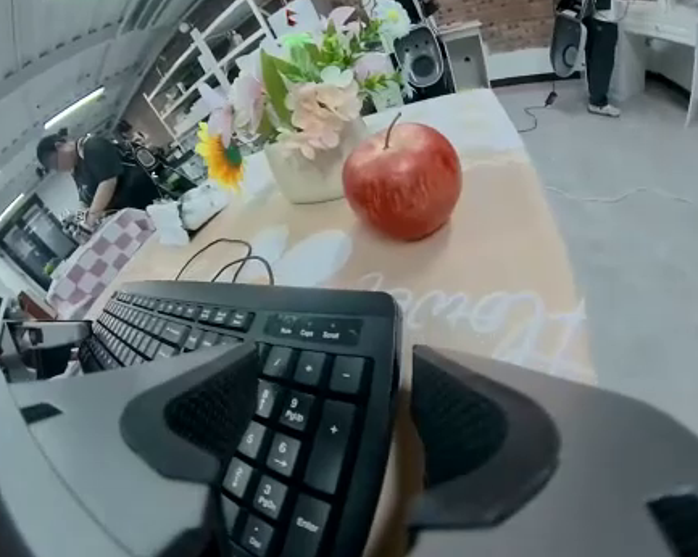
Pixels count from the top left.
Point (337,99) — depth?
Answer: 6.4 inches.
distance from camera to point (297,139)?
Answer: 7.2 inches.
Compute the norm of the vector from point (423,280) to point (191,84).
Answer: 179.8 inches.
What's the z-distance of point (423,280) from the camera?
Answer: 5.9 inches.
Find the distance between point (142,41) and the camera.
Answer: 76.1 inches.
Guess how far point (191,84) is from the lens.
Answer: 101.2 inches.
